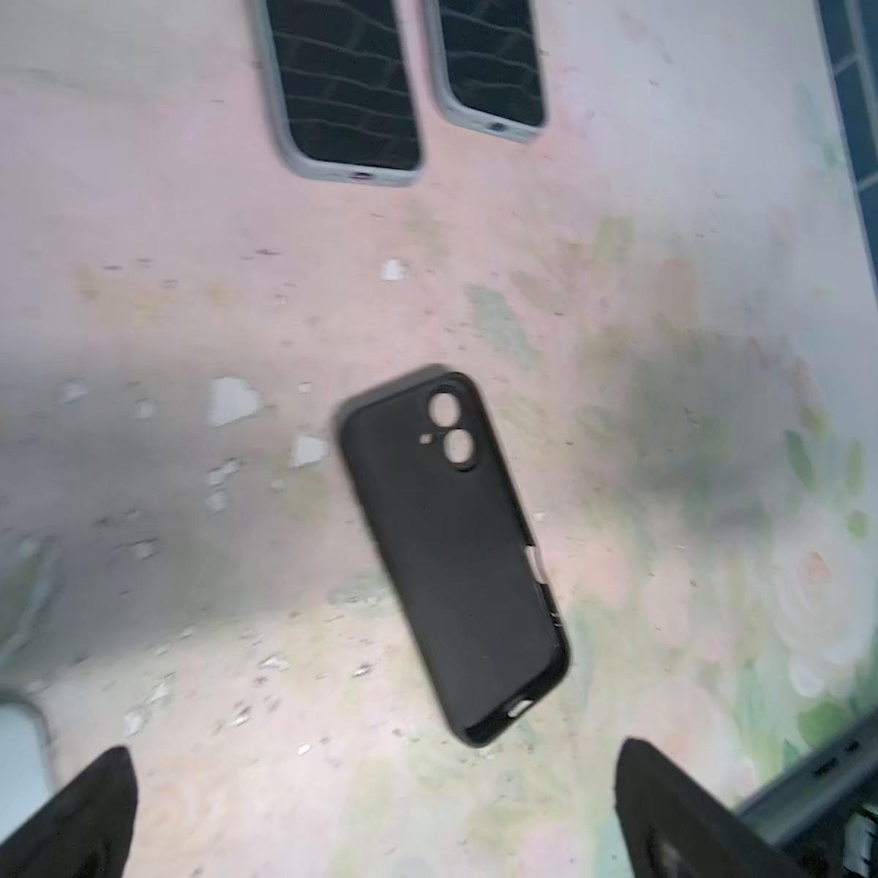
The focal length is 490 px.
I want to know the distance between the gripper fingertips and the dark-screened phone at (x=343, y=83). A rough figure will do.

10 inches

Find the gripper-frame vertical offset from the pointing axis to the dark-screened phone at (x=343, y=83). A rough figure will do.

up 5 inches

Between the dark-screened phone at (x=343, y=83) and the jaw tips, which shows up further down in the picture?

the jaw tips

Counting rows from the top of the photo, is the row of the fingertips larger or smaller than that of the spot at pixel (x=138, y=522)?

larger

